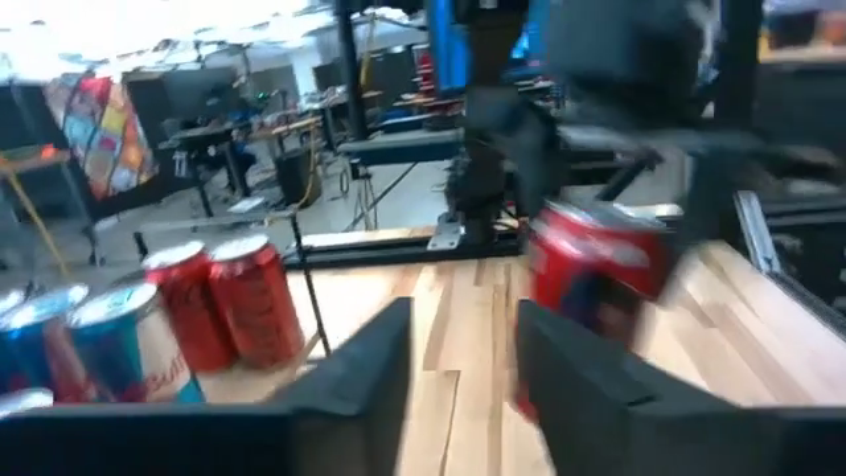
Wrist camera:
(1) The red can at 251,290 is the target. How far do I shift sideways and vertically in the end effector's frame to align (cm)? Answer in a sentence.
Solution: Aligning the claw with the red can at 251,290 in the end effector's frame takes 17 centimetres to the left and 12 centimetres down.
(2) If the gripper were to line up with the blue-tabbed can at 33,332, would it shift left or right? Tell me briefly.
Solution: From what I can see, left.
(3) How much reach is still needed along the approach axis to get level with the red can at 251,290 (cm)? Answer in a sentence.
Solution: I'd say 25 centimetres.
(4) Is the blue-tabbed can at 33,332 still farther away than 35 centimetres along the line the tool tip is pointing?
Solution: No
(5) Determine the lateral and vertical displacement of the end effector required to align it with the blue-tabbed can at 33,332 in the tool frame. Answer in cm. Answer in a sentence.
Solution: Move the gripper 27 centimetres to the left and 10 centimetres down.
